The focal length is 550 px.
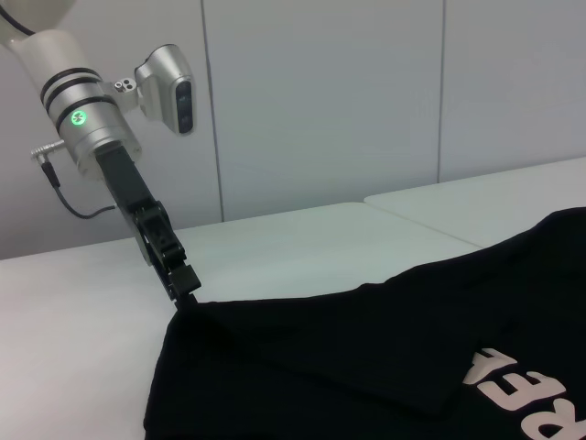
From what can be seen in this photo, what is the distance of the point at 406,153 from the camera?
97.3 centimetres

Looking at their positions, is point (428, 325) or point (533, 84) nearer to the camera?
point (428, 325)

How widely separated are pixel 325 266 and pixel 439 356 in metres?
0.226

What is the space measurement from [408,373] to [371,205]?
485 mm

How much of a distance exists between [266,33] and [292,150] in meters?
0.183

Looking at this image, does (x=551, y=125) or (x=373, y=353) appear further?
(x=551, y=125)

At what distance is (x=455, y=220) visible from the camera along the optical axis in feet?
2.522

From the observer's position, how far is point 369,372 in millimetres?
408

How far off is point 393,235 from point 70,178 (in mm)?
460

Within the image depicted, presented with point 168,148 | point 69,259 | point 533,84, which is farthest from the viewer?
point 533,84

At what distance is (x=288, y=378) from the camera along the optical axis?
407mm

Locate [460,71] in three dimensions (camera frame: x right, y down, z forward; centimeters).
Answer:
(27.9, -26.0, 96.5)

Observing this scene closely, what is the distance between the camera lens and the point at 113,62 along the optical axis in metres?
0.780

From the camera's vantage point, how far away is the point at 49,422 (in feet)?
1.266

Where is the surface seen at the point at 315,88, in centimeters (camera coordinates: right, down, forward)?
(2.6, -21.2, 88.7)

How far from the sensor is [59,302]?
577mm

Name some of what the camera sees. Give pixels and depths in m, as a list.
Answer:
- pale wall (320, 110): 0.900 m
- shirt (366, 368): 0.414 m

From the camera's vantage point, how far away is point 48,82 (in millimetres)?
483
